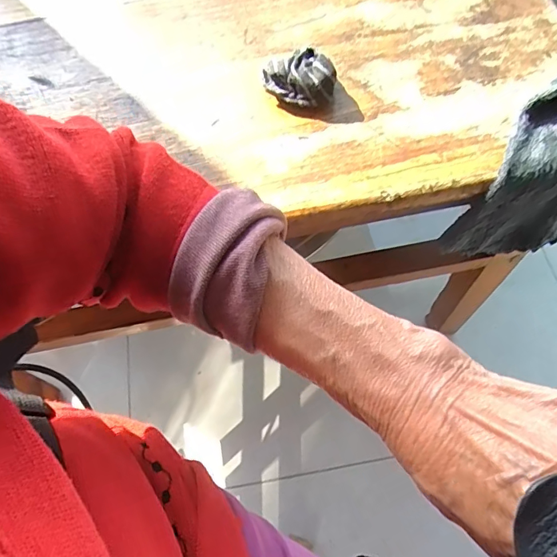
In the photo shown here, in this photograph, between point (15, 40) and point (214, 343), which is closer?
point (15, 40)

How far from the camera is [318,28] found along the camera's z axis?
455 mm

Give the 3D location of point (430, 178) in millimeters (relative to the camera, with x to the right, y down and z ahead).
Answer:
(122, -80, 365)

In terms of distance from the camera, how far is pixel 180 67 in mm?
437

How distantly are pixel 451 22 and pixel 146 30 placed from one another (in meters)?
0.307

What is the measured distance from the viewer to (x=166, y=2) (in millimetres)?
483

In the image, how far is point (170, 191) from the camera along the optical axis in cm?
22.3

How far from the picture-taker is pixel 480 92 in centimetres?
40.7

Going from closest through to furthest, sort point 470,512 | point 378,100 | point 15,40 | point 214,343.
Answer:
point 470,512 < point 378,100 < point 15,40 < point 214,343

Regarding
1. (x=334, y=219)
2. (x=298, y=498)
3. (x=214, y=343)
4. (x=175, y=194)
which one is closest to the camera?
(x=175, y=194)

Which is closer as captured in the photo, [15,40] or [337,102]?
[337,102]

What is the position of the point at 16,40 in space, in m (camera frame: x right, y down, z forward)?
(-0.262, -0.238, 0.456)

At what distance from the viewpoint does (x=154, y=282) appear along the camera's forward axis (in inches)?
8.91

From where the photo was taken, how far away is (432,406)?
0.628 feet

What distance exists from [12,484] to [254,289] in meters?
0.115

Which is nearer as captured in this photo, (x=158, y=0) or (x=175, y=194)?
(x=175, y=194)

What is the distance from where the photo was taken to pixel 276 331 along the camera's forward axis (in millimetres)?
218

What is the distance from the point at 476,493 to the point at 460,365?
0.172 feet

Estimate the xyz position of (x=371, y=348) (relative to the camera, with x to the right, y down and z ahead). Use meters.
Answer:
(0.042, 0.032, 0.207)

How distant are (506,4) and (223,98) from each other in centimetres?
30.3

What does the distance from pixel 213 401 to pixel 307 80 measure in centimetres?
55.8

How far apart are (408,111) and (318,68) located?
8.8cm

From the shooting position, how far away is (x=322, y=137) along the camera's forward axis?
0.390 m
